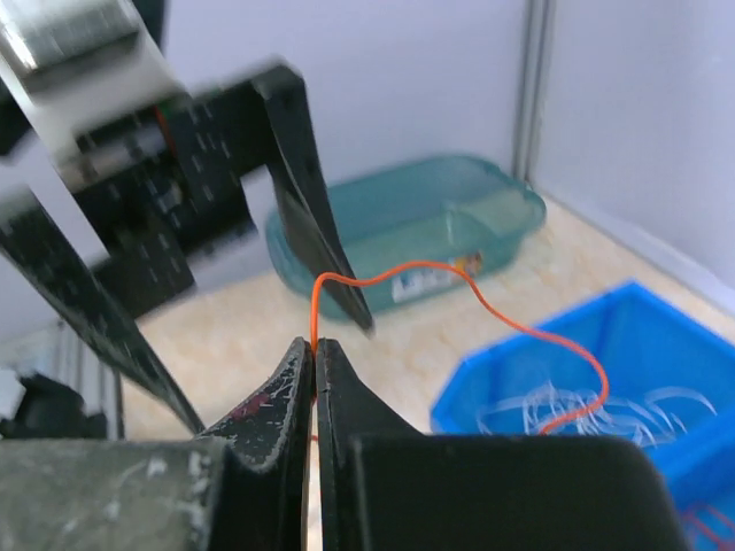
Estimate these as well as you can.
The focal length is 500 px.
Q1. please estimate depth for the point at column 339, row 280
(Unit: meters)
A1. 0.231 m

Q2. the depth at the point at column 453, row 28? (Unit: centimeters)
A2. 71.9 cm

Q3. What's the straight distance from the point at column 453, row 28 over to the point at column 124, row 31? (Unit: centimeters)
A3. 65.9 cm

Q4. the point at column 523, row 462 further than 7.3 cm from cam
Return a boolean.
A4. False

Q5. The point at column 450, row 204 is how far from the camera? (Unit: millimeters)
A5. 838 mm

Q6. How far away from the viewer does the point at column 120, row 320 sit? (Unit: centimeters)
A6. 19.2 cm

